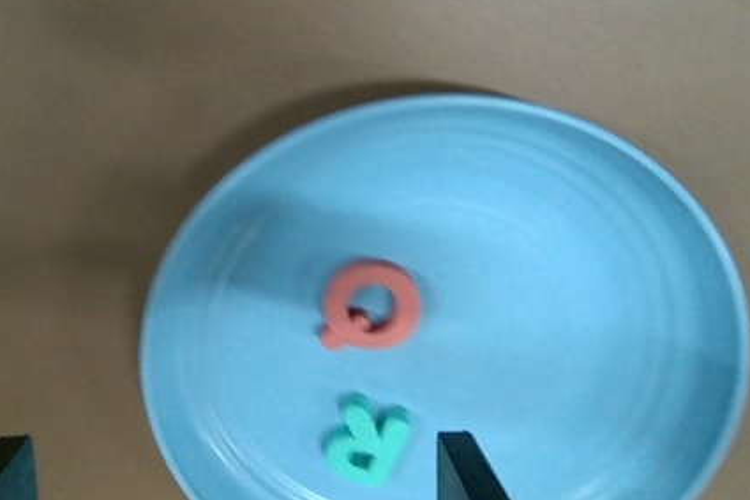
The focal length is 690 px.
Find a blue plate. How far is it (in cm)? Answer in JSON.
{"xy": [583, 336], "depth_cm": 23.6}
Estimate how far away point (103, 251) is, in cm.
24.4
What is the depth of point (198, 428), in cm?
24.8
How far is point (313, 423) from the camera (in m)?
0.254
